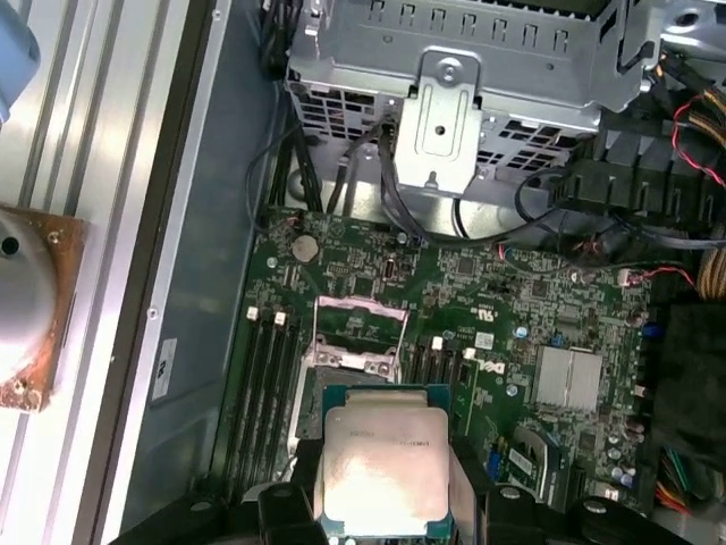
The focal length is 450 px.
> How much further from the camera does pixel (667, 426) appear to be than pixel (136, 437), in m? Leave out the unit.
0.104
> In this picture, how far from the camera is pixel (557, 87), in m? Leave out the unit.
0.269
> What's the range from the camera to pixel (129, 173), in m? Leave out the unit.
0.374
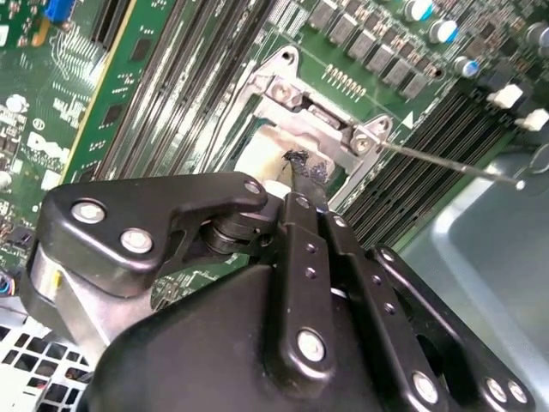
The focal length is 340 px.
> In this picture, how far from the camera is pixel (314, 279), in m? Leave out the unit.
0.081
> What's the range from the camera to pixel (492, 116), in m? Leave out the unit.
0.159
